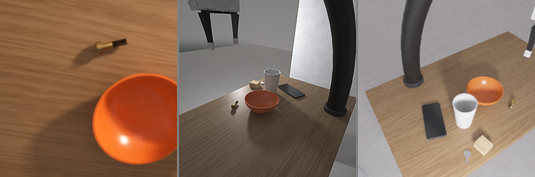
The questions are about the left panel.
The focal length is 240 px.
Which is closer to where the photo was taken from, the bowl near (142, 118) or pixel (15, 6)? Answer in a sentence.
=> Pixel (15, 6) is in front.
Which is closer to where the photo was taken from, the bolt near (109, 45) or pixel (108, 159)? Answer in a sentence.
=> The bolt near (109, 45) is in front.
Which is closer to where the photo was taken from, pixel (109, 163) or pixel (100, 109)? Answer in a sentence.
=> Pixel (100, 109) is in front.
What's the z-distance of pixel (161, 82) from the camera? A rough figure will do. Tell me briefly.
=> Somewhere near 348 millimeters.
